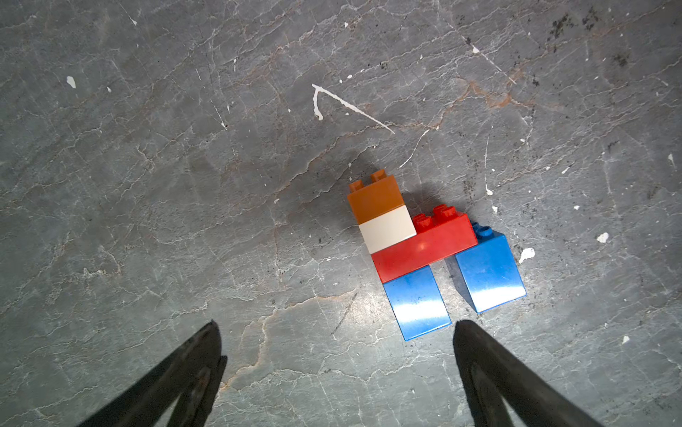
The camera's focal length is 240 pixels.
The three-part move needed to put the fingertips on the brown studded brick at (374, 198) is 21 mm right, 25 mm up and 71 mm forward.
Distance from the claw tips to the long red brick at (425, 252) is estimated at 77 mm.
The side offset from the fingertips to the blue square brick at (416, 306) works out to 47 mm right.
You point straight at the white square brick at (388, 230) after moving 29 mm right and 9 mm up.
The white square brick at (388, 230) lies ahead of the gripper tips, along the gripper axis, by 63 mm.
